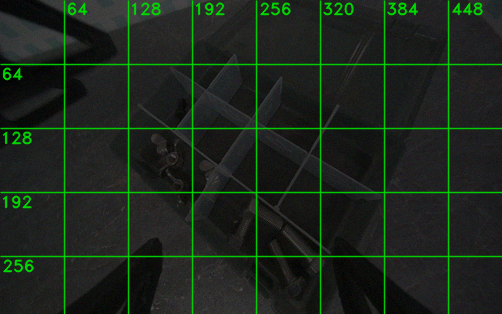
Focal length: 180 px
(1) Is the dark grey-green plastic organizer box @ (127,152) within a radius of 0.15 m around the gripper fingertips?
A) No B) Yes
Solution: A
